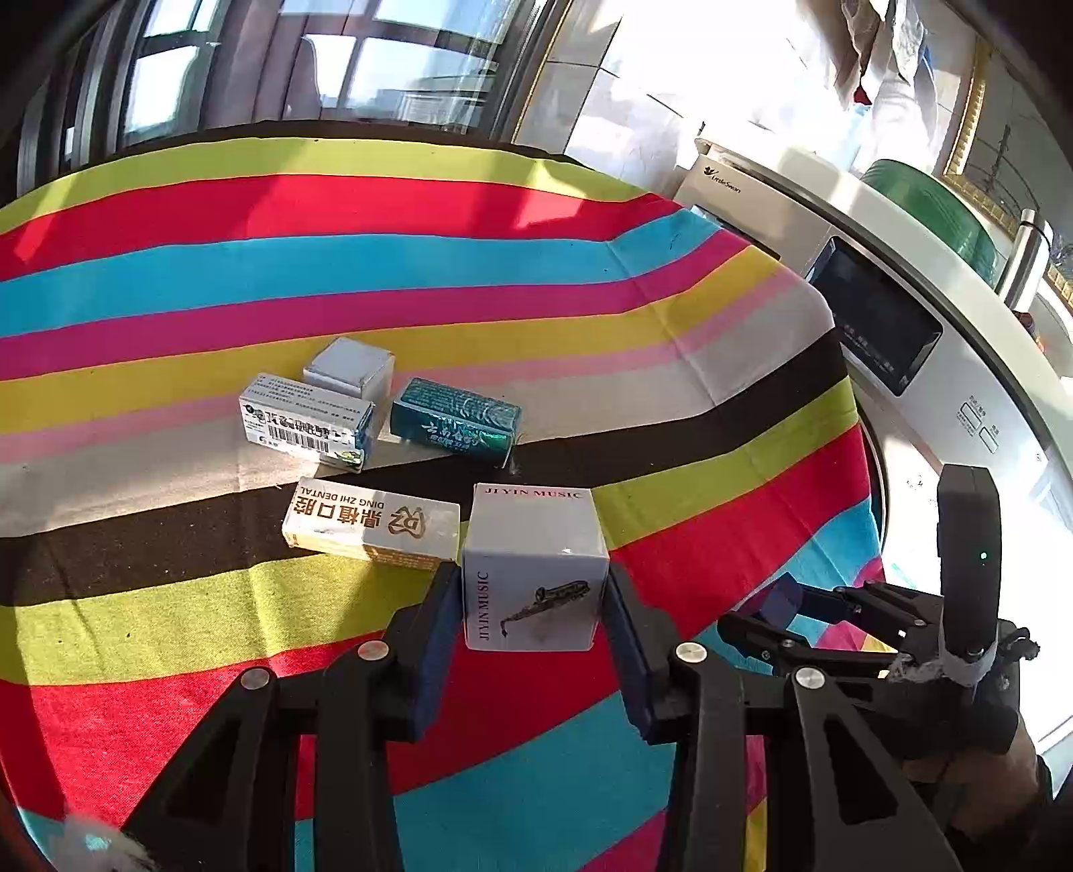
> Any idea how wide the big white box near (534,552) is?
1.5 inches.
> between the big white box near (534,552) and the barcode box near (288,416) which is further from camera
The barcode box.
